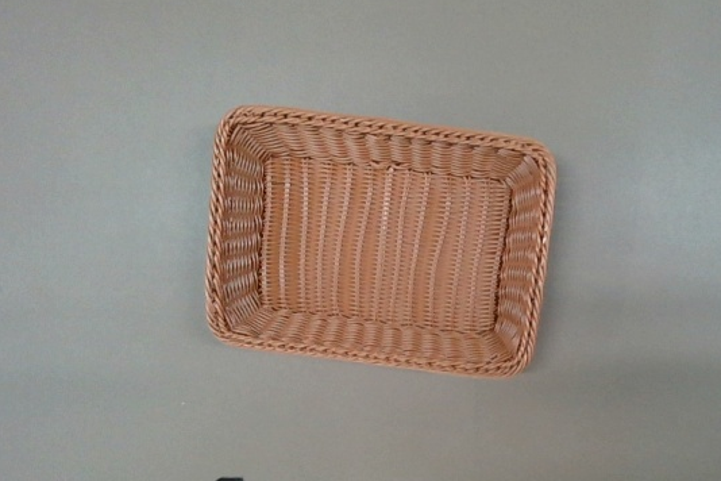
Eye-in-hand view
What's the minimum gripper opening that fits around the brown basket seen at column 380, row 241?
a: 0.244 m
b: 0.137 m
c: 0.077 m
d: 0.436 m
Answer:
a
What's the span of the brown basket seen at column 380, row 241 along its longest direction?
a: 0.342 m
b: 0.496 m
c: 0.720 m
Answer:
a
